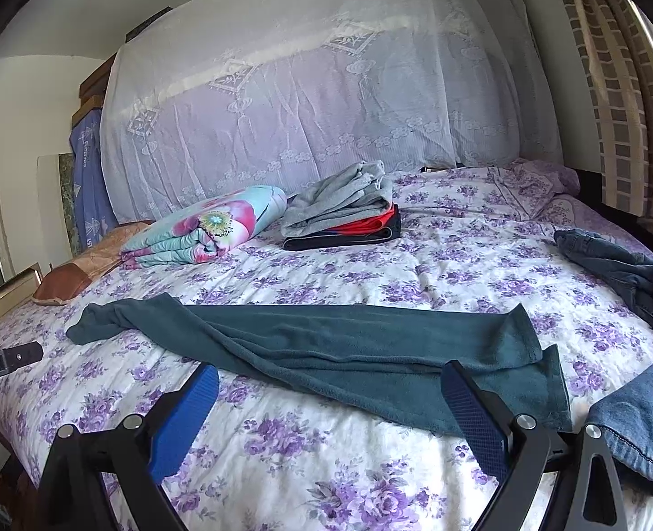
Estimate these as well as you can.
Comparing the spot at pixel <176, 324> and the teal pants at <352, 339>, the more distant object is the spot at pixel <176, 324>.
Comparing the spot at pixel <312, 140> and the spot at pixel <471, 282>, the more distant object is the spot at pixel <312, 140>.
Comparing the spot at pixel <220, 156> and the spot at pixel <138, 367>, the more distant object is the spot at pixel <220, 156>.
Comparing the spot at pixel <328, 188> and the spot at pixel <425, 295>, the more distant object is the spot at pixel <328, 188>.
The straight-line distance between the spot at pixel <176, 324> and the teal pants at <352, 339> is 0.230 metres.
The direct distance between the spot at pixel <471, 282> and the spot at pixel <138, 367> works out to 0.463 metres.
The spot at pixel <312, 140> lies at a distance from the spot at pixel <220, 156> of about 0.355 metres.
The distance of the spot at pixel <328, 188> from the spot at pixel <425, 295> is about 0.373 metres.
